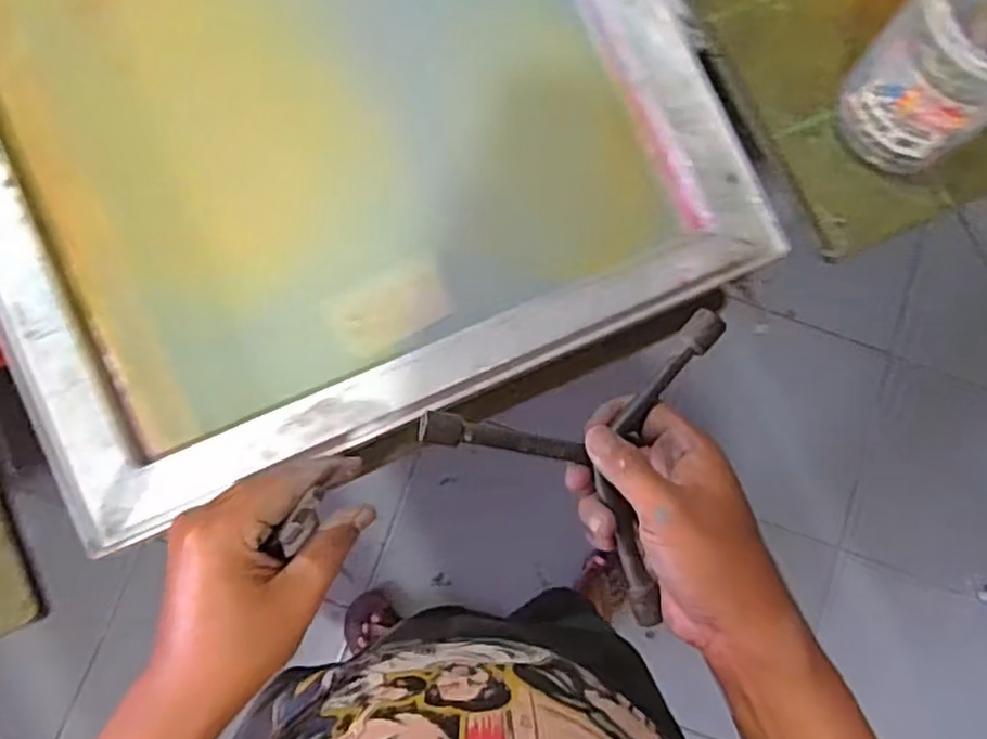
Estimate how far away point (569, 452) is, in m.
0.360
